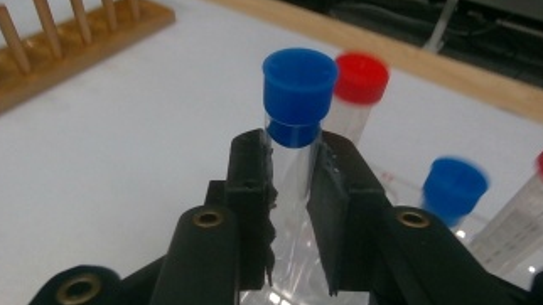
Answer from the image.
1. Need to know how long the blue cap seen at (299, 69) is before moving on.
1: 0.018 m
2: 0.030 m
1: 0.018 m
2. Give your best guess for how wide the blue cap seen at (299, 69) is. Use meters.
0.012 m.
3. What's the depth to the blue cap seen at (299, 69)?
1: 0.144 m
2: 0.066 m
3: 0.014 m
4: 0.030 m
2: 0.066 m
